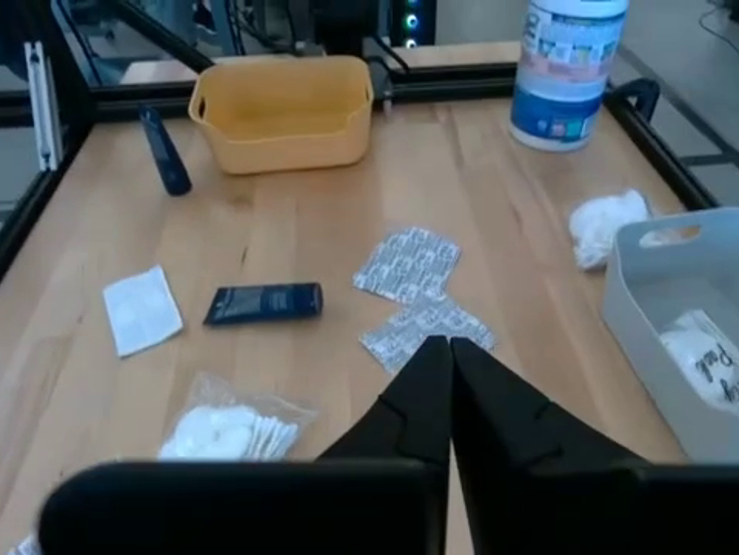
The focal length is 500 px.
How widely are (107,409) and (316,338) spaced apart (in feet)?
0.553

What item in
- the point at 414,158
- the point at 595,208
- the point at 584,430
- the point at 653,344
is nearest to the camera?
the point at 584,430

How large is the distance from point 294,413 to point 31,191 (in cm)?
43.6

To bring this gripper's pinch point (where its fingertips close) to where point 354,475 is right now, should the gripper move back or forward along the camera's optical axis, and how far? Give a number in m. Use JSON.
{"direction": "back", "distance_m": 0.075}

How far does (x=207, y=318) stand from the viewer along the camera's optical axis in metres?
0.451

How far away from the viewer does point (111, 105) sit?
702 millimetres

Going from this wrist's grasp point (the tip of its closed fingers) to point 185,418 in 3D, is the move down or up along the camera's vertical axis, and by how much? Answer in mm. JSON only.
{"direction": "down", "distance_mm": 84}

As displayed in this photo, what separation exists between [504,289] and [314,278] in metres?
0.180

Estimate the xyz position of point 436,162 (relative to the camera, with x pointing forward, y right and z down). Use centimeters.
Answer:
(60.6, 8.3, -14.0)

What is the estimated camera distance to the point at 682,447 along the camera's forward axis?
34.8 cm

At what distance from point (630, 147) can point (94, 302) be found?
62.9 cm

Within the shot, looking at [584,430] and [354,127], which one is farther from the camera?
[354,127]

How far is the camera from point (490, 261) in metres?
0.489

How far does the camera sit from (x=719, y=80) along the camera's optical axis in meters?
2.516

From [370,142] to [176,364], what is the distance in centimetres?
36.5

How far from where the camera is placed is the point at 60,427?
0.392 metres

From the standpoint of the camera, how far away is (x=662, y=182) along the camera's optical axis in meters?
0.560

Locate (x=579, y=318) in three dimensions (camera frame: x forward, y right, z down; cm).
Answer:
(43.5, 18.8, 3.7)

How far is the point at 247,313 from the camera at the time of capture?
442mm

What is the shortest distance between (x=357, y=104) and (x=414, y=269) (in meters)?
0.291

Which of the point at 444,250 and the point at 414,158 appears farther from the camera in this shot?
the point at 414,158

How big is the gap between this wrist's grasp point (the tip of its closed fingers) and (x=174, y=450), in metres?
0.303

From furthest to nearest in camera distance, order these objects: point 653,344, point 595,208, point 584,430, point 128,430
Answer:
1. point 595,208
2. point 128,430
3. point 653,344
4. point 584,430

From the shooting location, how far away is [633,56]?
2748mm

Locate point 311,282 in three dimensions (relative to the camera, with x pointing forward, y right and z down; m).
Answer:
(0.482, -0.054, 0.005)

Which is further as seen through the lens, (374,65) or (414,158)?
(374,65)

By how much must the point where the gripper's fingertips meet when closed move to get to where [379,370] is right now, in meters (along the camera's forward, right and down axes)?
(0.301, -0.010, 0.058)
